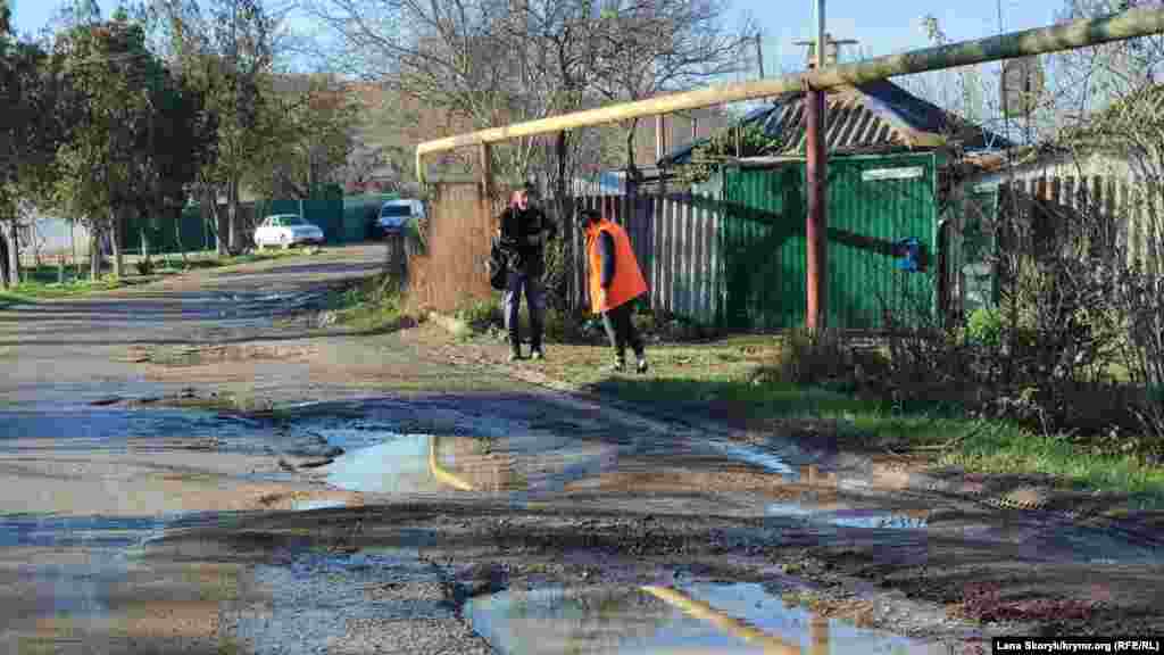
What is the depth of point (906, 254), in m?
15.227
